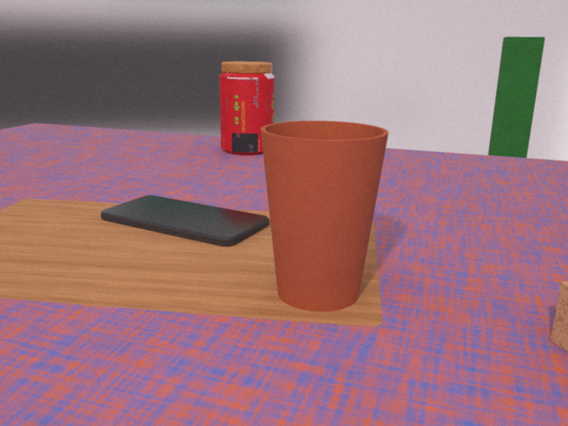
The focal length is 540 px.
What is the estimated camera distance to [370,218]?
1.137 feet

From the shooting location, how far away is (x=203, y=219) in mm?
506

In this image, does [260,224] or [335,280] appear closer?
[335,280]

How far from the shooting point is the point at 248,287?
387 millimetres

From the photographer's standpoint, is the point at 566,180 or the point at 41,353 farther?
the point at 566,180

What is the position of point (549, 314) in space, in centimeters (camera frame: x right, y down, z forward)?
(17.5, 6.7, 35.7)

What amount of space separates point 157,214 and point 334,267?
23.8 centimetres

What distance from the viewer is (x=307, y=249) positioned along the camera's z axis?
0.338 m

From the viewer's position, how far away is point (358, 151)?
1.033 ft

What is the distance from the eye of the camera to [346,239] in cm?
33.7

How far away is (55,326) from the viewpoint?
0.332m

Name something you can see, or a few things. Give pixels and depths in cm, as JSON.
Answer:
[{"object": "jar", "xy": [245, 106], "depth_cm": 80.3}, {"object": "cup", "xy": [321, 207], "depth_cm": 32.5}, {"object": "phone", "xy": [187, 219], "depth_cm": 50.5}]

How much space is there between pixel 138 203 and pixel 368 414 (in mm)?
366

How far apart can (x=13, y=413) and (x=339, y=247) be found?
19.5cm

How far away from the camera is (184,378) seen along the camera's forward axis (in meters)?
0.283

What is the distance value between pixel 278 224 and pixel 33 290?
18.1 centimetres

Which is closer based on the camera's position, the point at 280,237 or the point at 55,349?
the point at 55,349

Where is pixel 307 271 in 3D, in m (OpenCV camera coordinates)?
(0.015, 0.037, 0.344)
